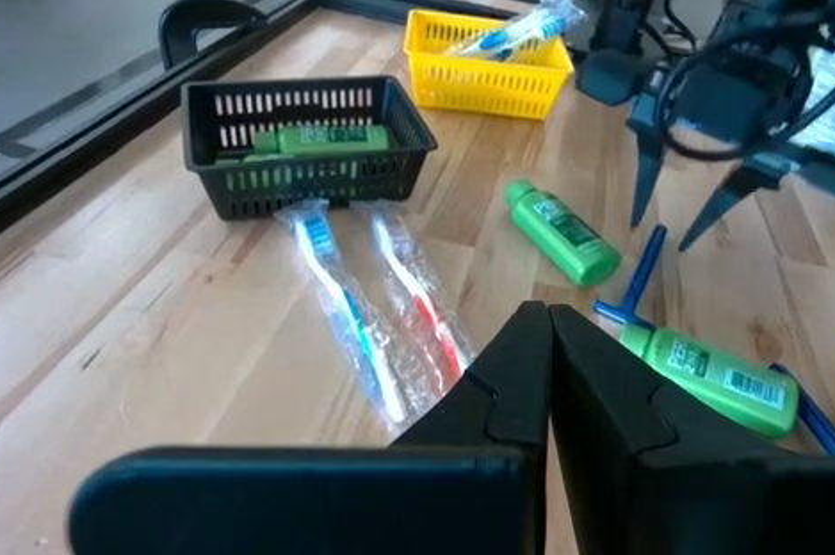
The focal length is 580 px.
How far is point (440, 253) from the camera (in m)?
0.391
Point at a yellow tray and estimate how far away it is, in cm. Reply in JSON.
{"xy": [511, 89], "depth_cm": 52.9}
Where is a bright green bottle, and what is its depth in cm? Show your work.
Position in the image: (563, 235)
Edge pixels: (541, 249), (573, 216)
Span in pixels = √((573 − 541)² + (249 − 216)²) = 46 px
True span ≈ 3.2 cm
Distance = focal length × true span ÷ span in pixels = 580 × 3.2 ÷ 46 = 40.3 cm
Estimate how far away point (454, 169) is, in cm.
47.2
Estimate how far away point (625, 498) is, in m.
0.062
